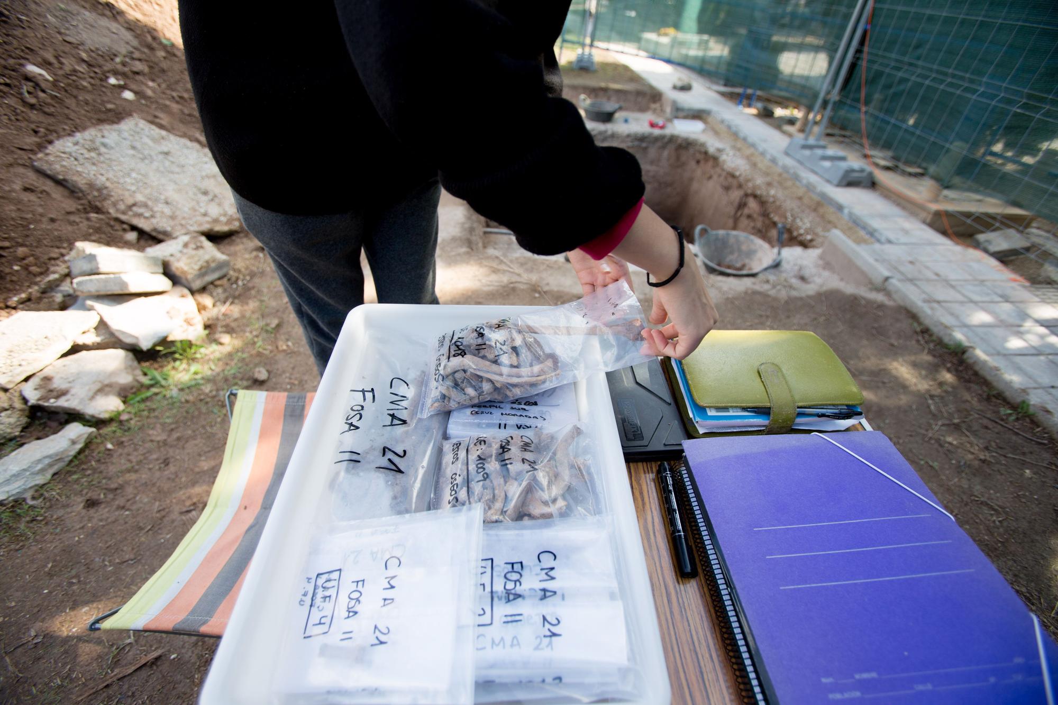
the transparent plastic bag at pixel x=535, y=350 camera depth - 57.5 centimeters
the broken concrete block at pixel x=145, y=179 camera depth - 146.4 centimeters
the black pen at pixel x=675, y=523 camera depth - 53.0 centimeters
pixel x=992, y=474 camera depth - 106.4 centimeters
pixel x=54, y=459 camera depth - 100.8 centimeters
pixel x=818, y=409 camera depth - 60.2 centimeters
